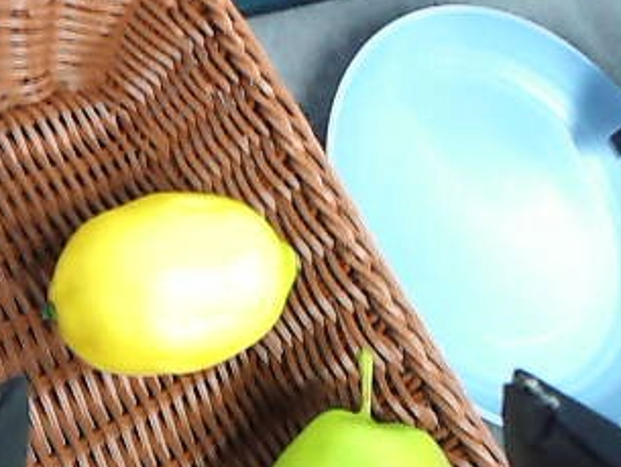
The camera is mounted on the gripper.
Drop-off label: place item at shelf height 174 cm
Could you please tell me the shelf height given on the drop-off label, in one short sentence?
The shelf height given on the label is 174 cm.
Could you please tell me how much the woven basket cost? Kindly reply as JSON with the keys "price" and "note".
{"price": null, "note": "I'm sorry, but the price can't be determined from the photo."}
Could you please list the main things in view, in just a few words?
Lemon, green fruit, wicker basket, blue plate, dark gripper tips.
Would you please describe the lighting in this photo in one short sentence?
The lighting is bright, with some washed-out highlights.
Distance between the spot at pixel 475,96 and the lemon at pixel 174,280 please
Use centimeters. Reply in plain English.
A straight line from the spot at pixel 475,96 to the lemon at pixel 174,280 would be 23.2 centimeters long.
